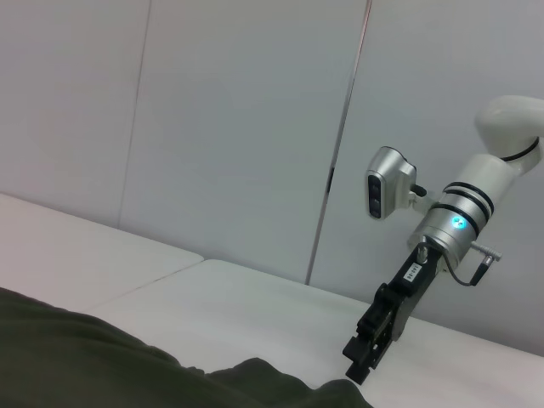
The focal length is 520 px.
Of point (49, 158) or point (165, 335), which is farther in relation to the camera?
point (49, 158)

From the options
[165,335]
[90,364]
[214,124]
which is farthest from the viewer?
[214,124]

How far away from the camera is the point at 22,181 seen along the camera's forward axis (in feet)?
3.23

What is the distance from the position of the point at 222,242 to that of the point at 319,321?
25.8 centimetres

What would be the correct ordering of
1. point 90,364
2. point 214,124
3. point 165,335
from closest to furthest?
point 90,364
point 165,335
point 214,124

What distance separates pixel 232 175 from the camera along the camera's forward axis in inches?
33.69

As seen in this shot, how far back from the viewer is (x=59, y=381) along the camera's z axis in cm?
43.4

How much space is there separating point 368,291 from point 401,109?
0.28 metres

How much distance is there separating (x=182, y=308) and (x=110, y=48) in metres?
0.50

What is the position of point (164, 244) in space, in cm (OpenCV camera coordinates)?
(-17.6, 6.5, 89.5)

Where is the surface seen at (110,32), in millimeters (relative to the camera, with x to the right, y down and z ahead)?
(-265, -297, 890)

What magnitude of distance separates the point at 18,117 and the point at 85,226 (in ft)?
0.84

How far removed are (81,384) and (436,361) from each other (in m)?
0.41

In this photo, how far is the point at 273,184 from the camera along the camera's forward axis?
2.744 feet

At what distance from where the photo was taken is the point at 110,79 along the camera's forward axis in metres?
0.90

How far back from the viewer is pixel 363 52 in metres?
0.77

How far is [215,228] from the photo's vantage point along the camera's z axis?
2.878 feet

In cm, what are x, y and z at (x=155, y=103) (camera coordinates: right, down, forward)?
(-18.7, -17.6, 88.2)

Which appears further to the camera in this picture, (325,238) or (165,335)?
(325,238)

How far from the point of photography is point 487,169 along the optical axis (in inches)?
22.05

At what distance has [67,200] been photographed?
0.96 meters

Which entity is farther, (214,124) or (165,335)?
(214,124)
